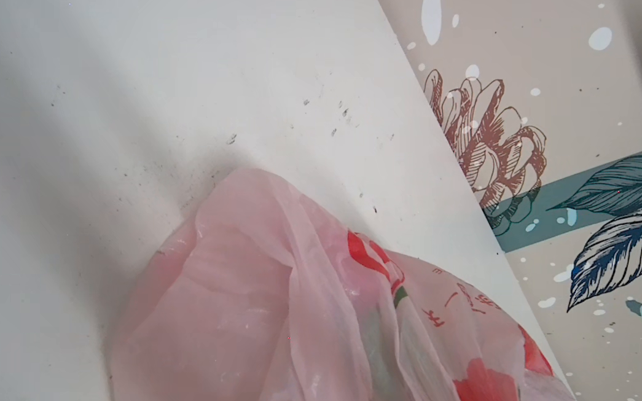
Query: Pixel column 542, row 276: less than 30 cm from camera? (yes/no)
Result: No.
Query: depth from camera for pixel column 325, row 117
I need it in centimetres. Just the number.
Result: 41.0
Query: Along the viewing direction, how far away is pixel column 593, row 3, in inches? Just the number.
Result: 20.7
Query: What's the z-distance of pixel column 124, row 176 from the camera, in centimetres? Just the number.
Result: 23.2
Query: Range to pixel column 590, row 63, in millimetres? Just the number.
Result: 553
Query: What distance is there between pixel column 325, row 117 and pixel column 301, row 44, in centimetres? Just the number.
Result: 6.9
